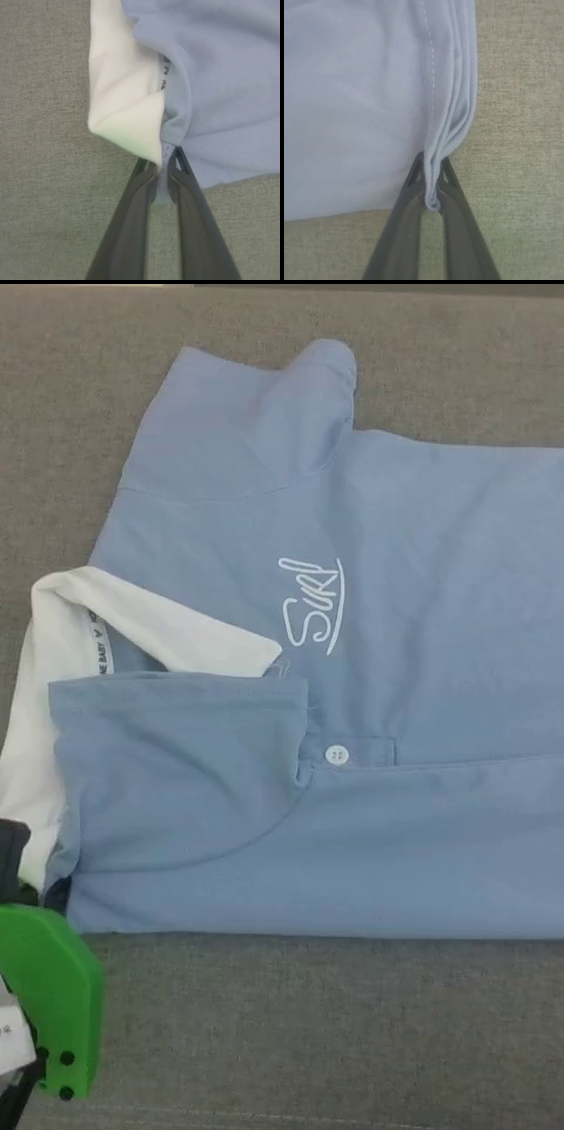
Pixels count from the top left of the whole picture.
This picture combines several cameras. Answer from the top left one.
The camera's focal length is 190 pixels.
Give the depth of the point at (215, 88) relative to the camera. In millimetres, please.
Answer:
Maybe 110 millimetres.
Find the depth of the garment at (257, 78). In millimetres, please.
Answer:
Its depth is about 112 millimetres.
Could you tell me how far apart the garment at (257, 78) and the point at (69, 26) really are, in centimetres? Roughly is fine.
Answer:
Estimated: 13 centimetres.
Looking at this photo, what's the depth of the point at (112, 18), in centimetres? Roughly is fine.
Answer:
It's about 13 centimetres away.
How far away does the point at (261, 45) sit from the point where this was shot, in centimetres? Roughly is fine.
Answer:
Estimated at 11 centimetres.
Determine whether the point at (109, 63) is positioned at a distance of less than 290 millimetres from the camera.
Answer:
Yep
